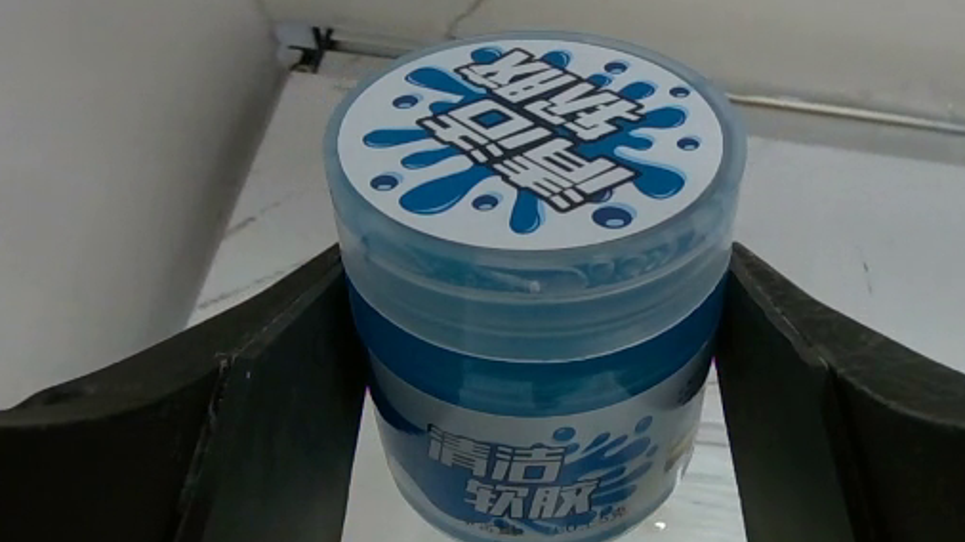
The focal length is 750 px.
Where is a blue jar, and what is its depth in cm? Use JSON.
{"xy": [534, 187], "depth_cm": 9.6}
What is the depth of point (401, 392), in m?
0.106
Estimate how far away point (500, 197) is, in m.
0.094
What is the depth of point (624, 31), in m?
0.373
